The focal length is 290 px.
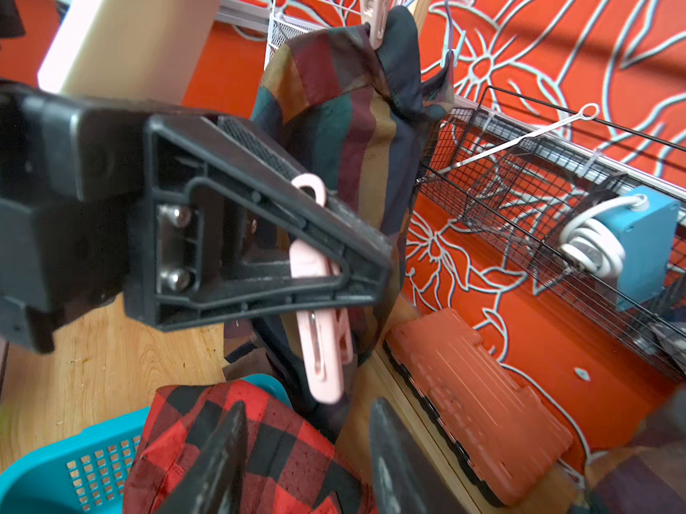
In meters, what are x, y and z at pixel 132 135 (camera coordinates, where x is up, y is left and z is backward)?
(0.029, 0.053, -0.067)

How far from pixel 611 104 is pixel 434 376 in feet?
1.44

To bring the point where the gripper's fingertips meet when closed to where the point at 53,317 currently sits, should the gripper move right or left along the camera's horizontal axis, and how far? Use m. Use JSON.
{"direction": "left", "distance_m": 0.072}

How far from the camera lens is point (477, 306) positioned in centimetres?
62.7

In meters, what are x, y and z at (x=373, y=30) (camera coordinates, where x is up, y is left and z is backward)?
(0.190, -0.026, -0.260)

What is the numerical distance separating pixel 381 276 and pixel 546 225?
52.5cm

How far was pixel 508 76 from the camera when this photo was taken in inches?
20.30

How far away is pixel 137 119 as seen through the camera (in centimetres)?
6.7

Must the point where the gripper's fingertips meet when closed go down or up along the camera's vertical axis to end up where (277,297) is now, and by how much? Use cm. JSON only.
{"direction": "up", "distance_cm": 3.6}

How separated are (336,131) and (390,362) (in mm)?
414

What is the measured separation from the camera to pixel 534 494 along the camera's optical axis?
478 millimetres

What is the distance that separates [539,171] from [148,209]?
57.4cm

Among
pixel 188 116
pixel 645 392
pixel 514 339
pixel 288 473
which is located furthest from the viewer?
pixel 514 339

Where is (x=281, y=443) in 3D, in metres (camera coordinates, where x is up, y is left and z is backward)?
(-0.160, 0.057, -0.263)

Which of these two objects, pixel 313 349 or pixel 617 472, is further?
pixel 617 472

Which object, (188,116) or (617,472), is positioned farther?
(617,472)

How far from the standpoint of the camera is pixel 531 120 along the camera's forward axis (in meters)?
0.50

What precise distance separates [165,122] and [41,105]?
0.97 inches

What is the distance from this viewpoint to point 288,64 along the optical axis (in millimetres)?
228

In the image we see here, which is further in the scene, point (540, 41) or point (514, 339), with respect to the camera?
point (514, 339)

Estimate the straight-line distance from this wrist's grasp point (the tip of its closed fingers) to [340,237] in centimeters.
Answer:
5.6

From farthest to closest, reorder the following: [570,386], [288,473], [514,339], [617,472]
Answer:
1. [514,339]
2. [570,386]
3. [617,472]
4. [288,473]

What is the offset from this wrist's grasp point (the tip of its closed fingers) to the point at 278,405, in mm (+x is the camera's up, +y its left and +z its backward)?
(-84, 52, -177)

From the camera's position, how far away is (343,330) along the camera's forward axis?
0.11 meters

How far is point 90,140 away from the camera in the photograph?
0.188ft

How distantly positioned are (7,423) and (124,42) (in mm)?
479

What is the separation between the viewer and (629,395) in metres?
0.47
